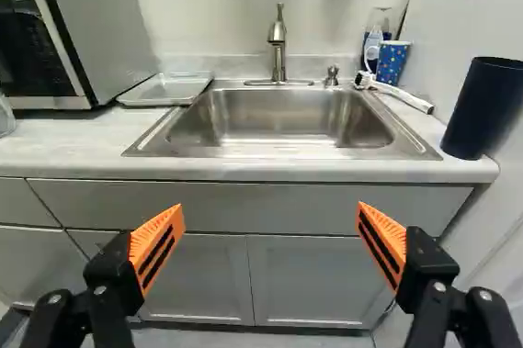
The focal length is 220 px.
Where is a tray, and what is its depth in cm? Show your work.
Location: (165, 91)
Edges: (127, 91), (206, 87)
Span in the image = sqrt((206 - 127)^2 + (91 - 87)^2) = 79 px
Physical span ≈ 24.4 cm
Distance from the camera = focal length * physical span / span in the image = 220 * 24.4 / 79 = 67.9 cm
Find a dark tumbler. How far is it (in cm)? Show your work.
Location: (488, 109)
Edges: (469, 160), (508, 59)
Span in the image = sqrt((508 - 469)^2 + (160 - 59)^2) = 108 px
Physical span ≈ 18.1 cm
Distance from the camera = focal length * physical span / span in the image = 220 * 18.1 / 108 = 36.9 cm
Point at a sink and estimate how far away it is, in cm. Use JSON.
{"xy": [278, 122], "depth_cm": 84.0}
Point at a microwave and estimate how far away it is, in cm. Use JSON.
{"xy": [104, 35], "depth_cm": 59.1}
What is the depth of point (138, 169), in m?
0.42
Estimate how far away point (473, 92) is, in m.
0.36
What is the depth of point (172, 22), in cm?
81.3
